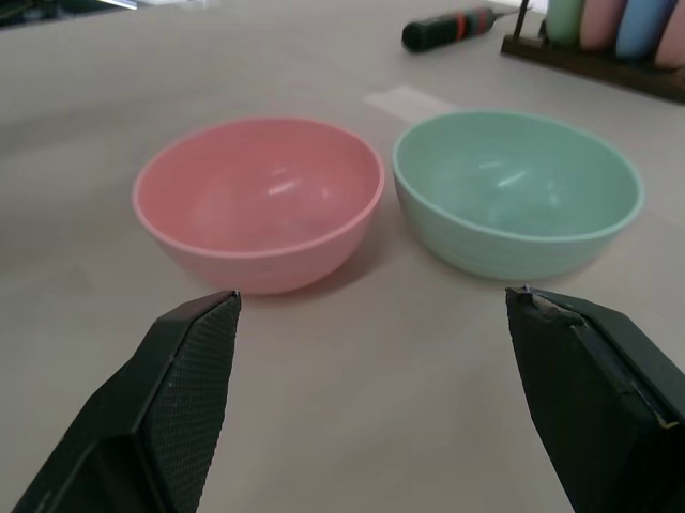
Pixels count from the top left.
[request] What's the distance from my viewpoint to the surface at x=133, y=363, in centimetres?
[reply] The depth is 6.6 cm.
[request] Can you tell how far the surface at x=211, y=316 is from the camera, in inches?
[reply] 3.3 in, roughly.
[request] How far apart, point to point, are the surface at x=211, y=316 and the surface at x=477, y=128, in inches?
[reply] About 9.5 in.
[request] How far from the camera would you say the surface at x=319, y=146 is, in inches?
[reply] 10.8 in from the camera.
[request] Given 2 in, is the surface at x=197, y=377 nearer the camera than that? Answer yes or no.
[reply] no
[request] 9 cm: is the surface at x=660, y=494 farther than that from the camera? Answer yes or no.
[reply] no
